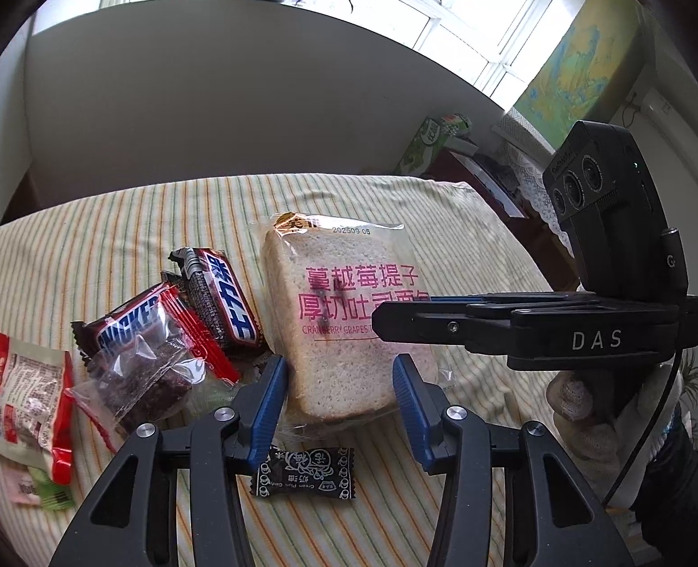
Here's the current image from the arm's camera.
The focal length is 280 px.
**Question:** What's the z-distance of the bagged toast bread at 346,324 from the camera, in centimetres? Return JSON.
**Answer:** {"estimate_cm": 12.2}

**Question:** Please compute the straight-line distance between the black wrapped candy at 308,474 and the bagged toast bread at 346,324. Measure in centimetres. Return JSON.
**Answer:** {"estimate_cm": 7.5}

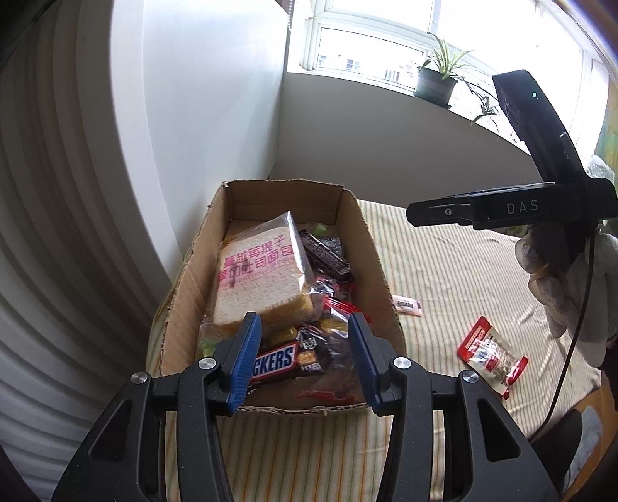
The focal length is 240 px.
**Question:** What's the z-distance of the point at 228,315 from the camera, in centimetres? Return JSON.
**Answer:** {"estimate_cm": 17.5}

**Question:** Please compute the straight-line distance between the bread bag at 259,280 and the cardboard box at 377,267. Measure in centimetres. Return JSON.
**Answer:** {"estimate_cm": 10.4}

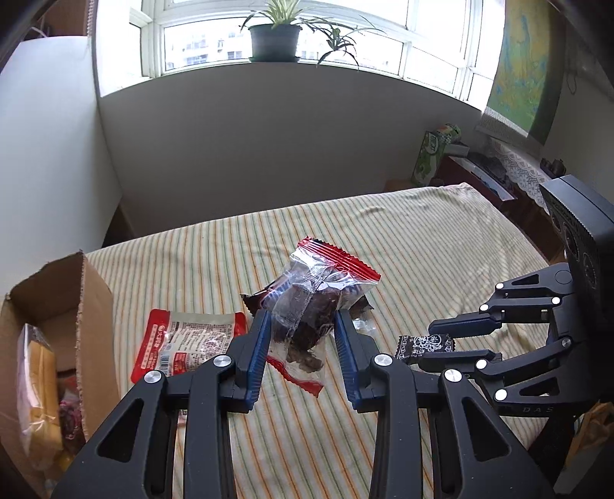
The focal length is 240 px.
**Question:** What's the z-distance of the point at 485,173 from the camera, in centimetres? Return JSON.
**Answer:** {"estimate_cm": 70.3}

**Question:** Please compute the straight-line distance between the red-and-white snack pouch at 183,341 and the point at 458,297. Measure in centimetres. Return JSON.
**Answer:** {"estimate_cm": 27.7}

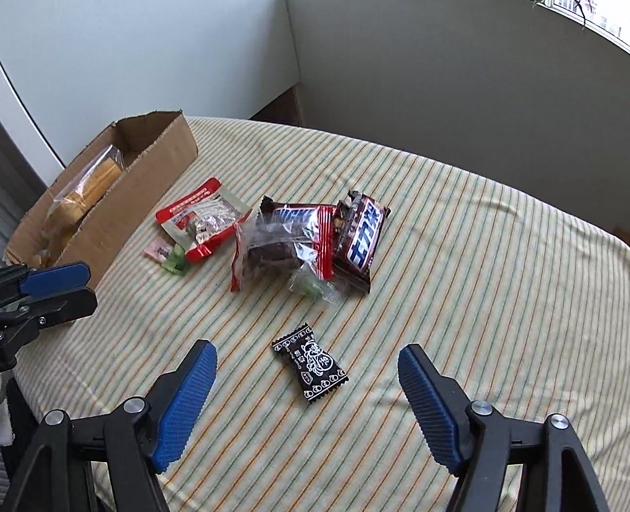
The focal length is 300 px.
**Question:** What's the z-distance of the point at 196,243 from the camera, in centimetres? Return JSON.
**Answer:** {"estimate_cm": 23.8}

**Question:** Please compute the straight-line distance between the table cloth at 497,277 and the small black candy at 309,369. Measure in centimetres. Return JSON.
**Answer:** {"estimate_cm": 15.7}

